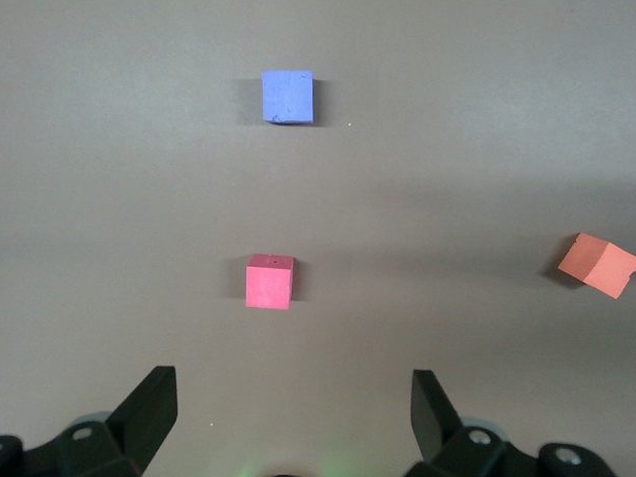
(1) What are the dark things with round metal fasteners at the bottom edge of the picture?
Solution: They look like the black fingers of the robot's gripper.
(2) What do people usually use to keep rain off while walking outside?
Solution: An umbrella
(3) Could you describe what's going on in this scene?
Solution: A few colourful blocks sit spread out on a plain greyish surface, casting soft shadows. Two black gripper fingers reach in from the bottom edge, and nothing is held between them.
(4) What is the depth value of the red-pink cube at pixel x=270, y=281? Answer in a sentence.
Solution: From the lens, the red-pink cube at pixel x=270, y=281 is about 54.6 cm away.
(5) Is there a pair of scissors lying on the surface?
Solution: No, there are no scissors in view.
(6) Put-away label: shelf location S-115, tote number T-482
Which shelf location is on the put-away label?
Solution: S-115
